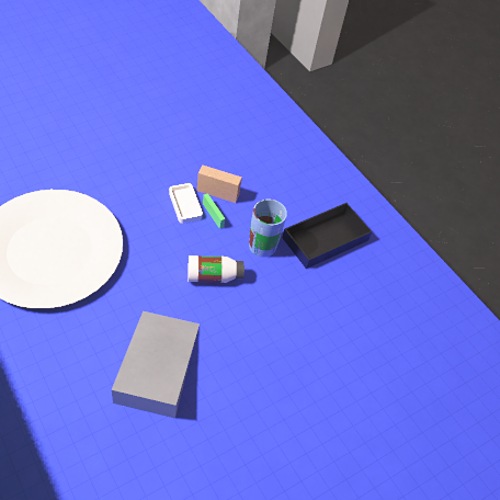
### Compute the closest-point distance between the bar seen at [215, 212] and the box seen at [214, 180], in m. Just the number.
0.018

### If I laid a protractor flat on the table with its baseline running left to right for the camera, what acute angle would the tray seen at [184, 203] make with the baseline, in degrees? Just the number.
71

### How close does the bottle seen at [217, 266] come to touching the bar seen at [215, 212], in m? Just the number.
0.080

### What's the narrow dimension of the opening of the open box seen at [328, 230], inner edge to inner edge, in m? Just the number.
0.070

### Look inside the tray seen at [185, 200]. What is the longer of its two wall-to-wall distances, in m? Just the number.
0.072

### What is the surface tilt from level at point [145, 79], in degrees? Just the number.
0

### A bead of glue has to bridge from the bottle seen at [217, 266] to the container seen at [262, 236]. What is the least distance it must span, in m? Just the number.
0.039

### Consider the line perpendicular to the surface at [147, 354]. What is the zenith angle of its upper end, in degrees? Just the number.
16

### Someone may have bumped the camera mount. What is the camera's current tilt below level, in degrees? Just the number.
53

